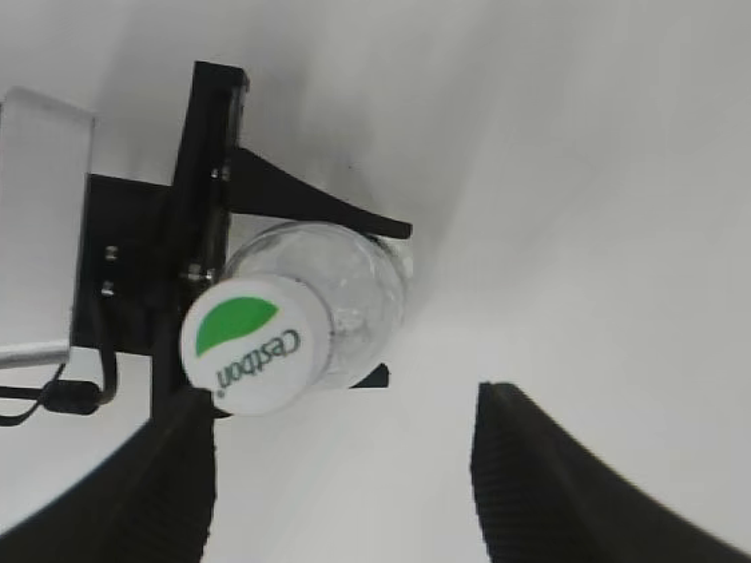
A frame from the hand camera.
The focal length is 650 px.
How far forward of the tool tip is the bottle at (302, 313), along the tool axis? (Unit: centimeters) 2.0
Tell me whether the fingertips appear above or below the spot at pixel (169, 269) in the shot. below
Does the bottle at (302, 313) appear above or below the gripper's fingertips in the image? above
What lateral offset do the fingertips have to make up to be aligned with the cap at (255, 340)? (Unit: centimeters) left: 1.8
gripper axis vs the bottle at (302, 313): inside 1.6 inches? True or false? true
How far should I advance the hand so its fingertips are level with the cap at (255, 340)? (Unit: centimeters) 1.9
